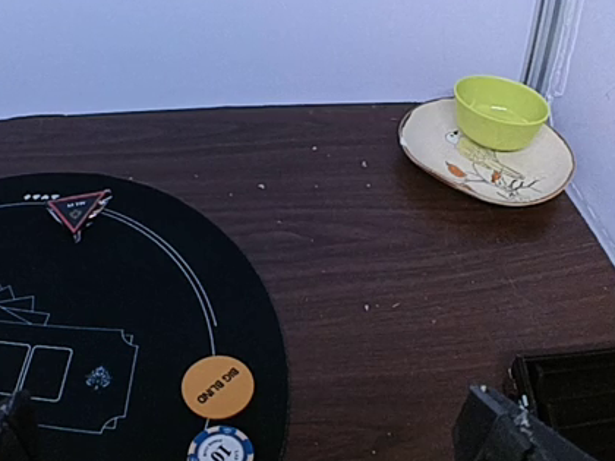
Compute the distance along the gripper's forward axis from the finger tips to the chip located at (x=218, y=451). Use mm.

112

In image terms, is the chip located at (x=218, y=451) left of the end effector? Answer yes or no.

yes

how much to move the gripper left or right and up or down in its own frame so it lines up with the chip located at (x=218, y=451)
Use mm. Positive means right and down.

(-18, 181)

